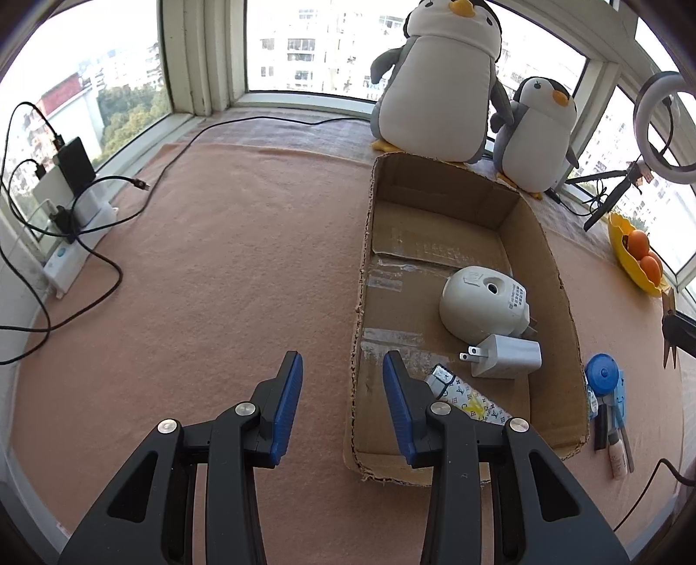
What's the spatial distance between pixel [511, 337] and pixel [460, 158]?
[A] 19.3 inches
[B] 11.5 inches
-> B
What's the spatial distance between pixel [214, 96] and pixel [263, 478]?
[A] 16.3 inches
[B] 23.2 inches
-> B
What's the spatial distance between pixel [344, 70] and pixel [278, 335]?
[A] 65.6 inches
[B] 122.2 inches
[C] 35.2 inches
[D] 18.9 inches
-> D
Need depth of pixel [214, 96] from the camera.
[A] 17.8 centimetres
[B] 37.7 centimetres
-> B
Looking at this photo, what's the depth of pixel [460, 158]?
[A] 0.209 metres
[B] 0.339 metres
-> B
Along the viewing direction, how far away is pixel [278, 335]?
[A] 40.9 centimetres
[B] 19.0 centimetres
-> B
